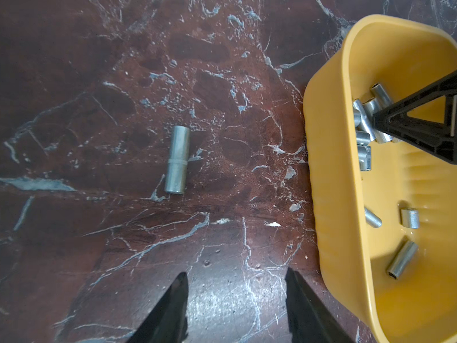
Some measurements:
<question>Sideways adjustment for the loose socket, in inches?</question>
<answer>1.8 in to the left</answer>
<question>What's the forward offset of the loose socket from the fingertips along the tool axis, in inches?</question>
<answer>roughly 2.8 in</answer>
